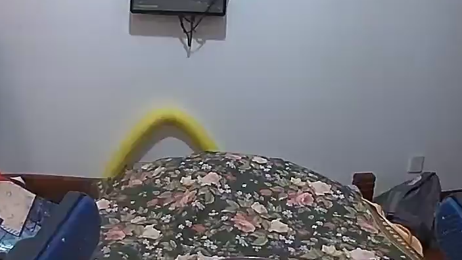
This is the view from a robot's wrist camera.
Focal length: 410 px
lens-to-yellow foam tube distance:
1683 millimetres.
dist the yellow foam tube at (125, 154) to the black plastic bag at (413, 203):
1284 millimetres.
